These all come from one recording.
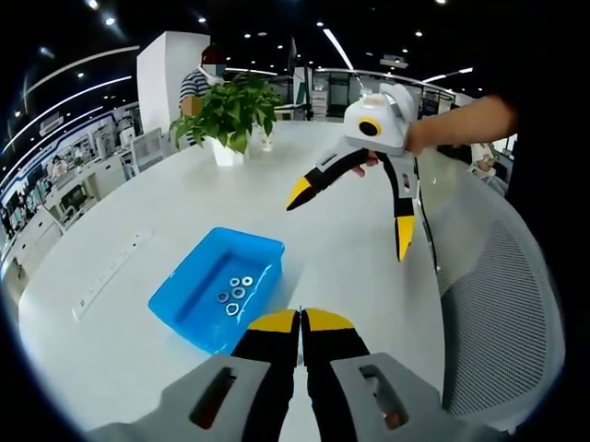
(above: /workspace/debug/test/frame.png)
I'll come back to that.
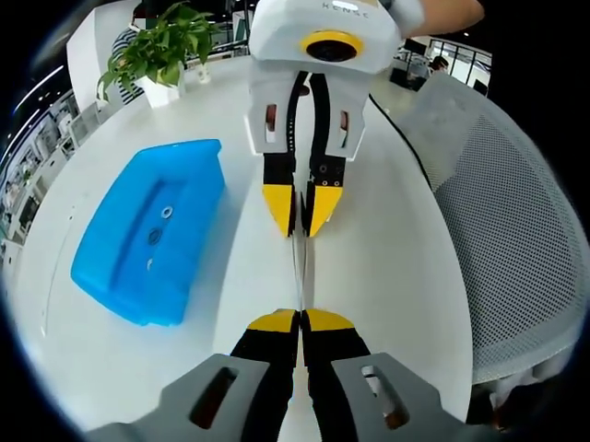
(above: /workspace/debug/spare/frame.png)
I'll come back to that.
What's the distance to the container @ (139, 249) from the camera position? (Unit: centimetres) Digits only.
14.7

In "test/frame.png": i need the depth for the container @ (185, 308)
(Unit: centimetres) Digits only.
21.8

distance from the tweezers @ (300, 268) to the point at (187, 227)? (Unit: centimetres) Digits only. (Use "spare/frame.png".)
9.3

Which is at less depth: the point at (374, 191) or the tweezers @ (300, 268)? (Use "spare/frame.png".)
tweezers @ (300, 268)

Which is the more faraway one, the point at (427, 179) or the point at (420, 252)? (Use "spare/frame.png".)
point at (427, 179)

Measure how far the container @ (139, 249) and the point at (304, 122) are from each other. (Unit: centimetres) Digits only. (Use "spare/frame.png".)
29.1

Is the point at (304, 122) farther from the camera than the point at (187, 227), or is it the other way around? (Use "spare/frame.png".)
point at (304, 122)

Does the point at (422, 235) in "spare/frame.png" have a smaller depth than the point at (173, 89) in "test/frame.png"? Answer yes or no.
Yes.

